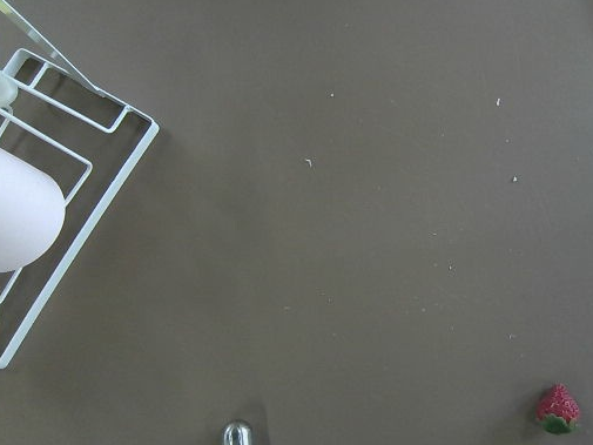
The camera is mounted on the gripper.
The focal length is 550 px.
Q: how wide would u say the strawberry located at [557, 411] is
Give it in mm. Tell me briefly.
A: The strawberry located at [557, 411] measures 32 mm across.
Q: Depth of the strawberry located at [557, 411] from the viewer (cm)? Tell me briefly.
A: The camera is separated from the strawberry located at [557, 411] by 41.8 cm.
